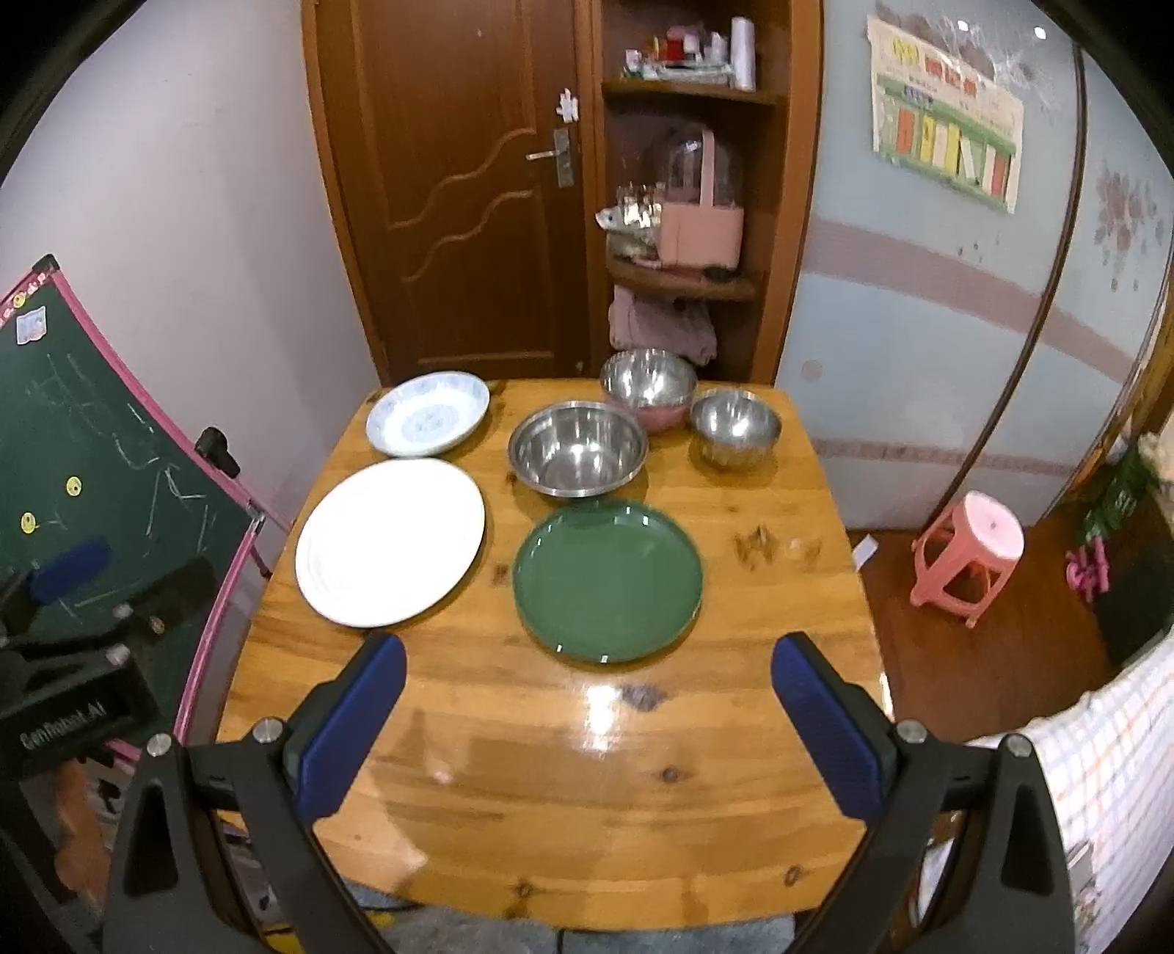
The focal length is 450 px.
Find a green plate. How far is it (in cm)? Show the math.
Location: (605, 577)
Edge pixels: (513, 581), (701, 581)
Size in pixels = 701 - 513 = 188 px
True size ≈ 17.5 cm
Depth = focal length × true size / size in pixels = 450 × 17.5 / 188 = 41.9 cm
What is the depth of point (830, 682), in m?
0.085
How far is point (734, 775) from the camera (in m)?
0.299
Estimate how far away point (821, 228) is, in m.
0.618
